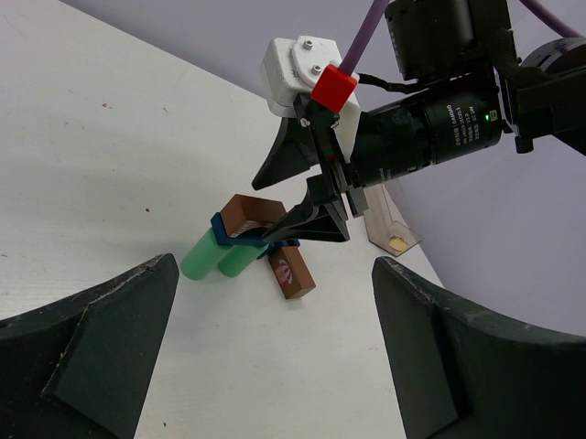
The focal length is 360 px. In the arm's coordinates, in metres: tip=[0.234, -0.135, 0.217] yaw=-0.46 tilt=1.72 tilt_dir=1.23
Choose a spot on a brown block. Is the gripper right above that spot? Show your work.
Brown block: pixel (287, 264)
Going straight down, the gripper lands at: (102, 419)
Error right in the picture ≈ 0.136 m
Error up in the picture ≈ 0.205 m
Picture right, in the arm's axes = (cos(yaw), sin(yaw)) = (cos(-0.46), sin(-0.46)) = (0.896, -0.444)
Picture up, in the arm's axes = (-sin(yaw), cos(yaw)) = (0.444, 0.896)
Move = error right × picture right + error up × picture up = 0.136 × (0.896, -0.444) + 0.205 × (0.444, 0.896) = (0.213, 0.123) m
New position = tip + move = (0.234, -0.135) + (0.213, 0.123) = (0.447, -0.012) m
Distance to move = √(0.213² + 0.123²) = 0.246 m
Lined up (within 0.02 m)? 0.246 ≥ 0.02, so no
